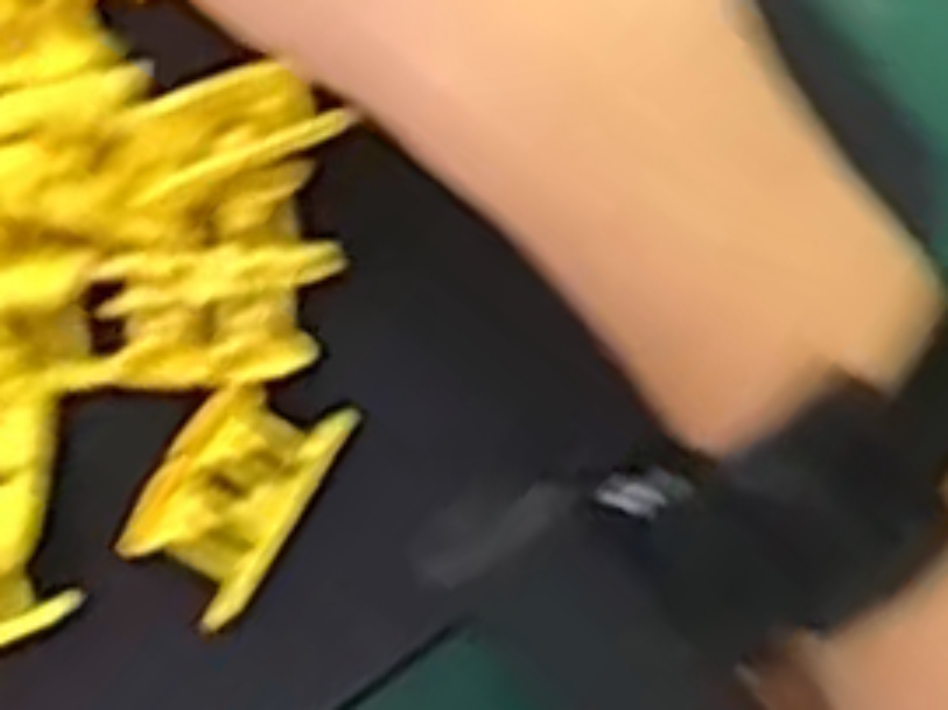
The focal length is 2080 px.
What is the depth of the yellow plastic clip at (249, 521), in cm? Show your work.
Opposite edges: (345, 409), (209, 634)
Physical size ≈ 5.2 cm
Size in pixels = √((345 - 209)² + (634 - 409)²) = 263 px
Depth = focal length × physical size / size in pixels = 2080 × 5.2 / 263 = 41.1 cm
